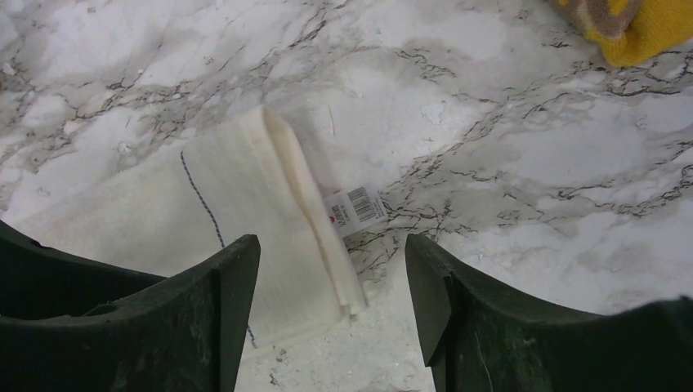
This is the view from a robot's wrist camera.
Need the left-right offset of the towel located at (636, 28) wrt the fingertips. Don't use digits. sixteen centimetres to the right
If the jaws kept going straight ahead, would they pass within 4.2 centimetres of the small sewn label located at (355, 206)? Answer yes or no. no
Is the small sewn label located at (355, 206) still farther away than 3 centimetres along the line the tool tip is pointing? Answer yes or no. yes
